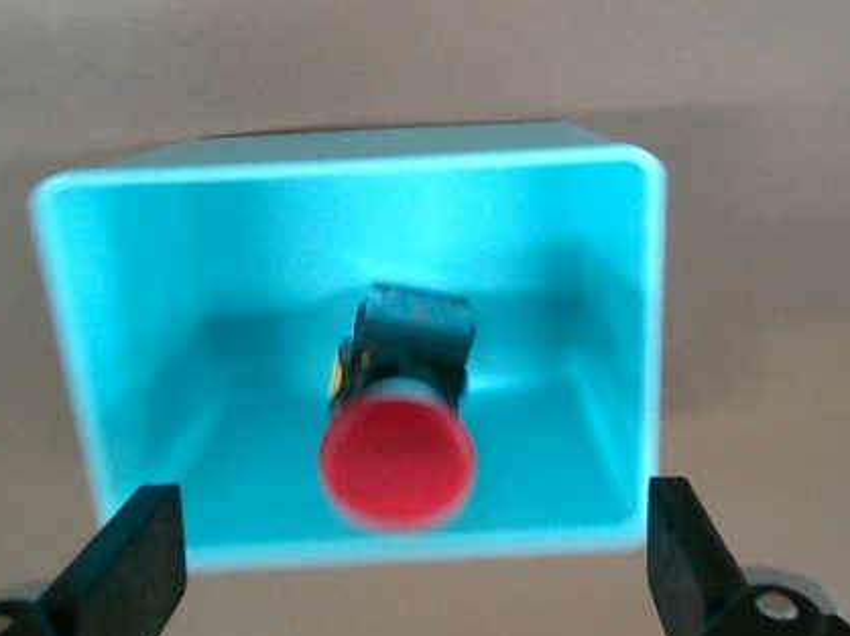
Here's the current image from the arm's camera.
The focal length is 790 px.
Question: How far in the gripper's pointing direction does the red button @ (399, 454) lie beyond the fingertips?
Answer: About 2.9cm

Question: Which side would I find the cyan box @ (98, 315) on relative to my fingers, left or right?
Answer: Left

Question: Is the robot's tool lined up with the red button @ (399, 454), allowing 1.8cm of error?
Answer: Yes

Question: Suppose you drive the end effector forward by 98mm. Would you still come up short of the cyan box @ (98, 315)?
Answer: No

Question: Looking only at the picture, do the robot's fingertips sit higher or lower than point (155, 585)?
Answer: Higher

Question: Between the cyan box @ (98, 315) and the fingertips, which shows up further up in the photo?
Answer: The cyan box @ (98, 315)

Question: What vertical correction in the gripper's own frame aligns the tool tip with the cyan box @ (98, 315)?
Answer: Up by 3.0cm

